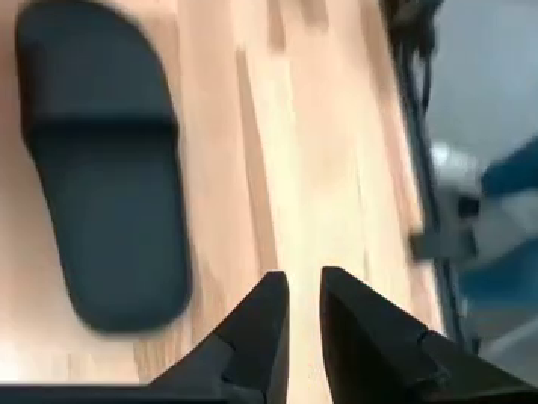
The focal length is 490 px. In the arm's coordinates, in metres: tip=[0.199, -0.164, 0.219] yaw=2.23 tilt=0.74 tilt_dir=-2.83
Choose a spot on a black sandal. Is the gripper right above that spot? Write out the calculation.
Black sandal: pixel (103, 158)
Going straight down, the gripper lands at: (173, 349)
Gap right in the picture ≈ -0.055 m
Gap up in the picture ≈ 0.111 m
Picture right, in the arm's axes = (cos(yaw), sin(yaw)) = (cos(2.23), sin(2.23)) = (-0.612, 0.790)
Picture up, in the arm's axes = (-sin(yaw), cos(yaw)) = (-0.790, -0.612)
Move = gap right * picture right + gap up * picture up = -0.055 * (-0.612, 0.790) + 0.111 * (-0.790, -0.612) = (-0.054, -0.111) m
New position = tip + move = (0.199, -0.164) + (-0.054, -0.111) = (0.145, -0.275) m
Distance to move = sqrt((-0.054)^2 + (-0.111)^2) = 0.123 m
Lined up (within 0.02 m)? 0.123 >= 0.02, so no
